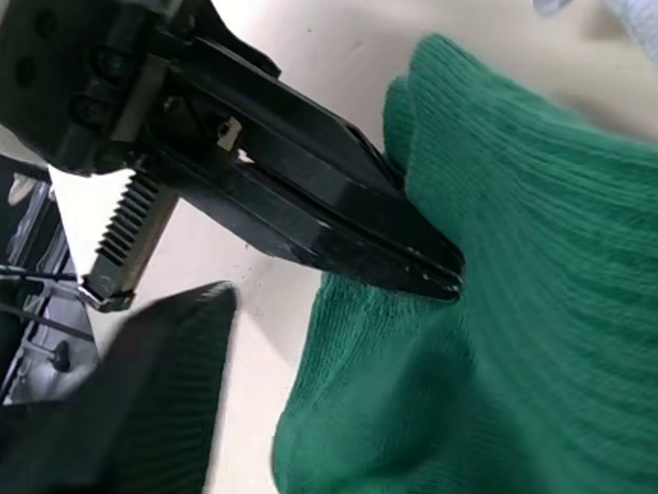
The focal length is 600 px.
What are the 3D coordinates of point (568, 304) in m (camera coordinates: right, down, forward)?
(0.028, 0.007, 0.068)

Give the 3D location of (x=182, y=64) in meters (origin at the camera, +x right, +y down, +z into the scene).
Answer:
(-0.030, -0.037, 0.122)

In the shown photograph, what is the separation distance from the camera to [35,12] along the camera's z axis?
117 mm

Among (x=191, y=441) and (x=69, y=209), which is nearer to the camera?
(x=191, y=441)

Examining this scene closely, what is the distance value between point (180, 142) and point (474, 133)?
65 mm

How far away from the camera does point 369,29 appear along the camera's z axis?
17.6cm

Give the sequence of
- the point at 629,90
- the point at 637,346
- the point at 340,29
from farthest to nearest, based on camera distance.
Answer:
the point at 340,29 → the point at 629,90 → the point at 637,346

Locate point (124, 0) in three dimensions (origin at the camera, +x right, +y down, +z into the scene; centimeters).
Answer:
(-3.8, -4.6, 11.2)

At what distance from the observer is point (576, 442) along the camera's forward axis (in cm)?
6.7

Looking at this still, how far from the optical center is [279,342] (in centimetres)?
17.0

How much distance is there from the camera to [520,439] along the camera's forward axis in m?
0.083

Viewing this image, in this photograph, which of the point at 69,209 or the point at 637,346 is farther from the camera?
the point at 69,209

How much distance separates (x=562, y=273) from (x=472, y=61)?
0.041 meters

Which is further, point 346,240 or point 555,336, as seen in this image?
point 346,240

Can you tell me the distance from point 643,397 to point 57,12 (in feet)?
0.387

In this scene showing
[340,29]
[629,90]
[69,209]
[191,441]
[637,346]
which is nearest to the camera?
[637,346]

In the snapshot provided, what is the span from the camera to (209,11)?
129mm

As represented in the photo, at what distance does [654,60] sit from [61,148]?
4.45 inches

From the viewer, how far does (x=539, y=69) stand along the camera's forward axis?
120 millimetres

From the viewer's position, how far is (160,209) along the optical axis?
15.6cm

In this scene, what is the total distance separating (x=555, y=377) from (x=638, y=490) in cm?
1.5

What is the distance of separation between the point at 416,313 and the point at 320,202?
0.030m

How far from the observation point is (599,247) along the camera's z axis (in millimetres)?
63
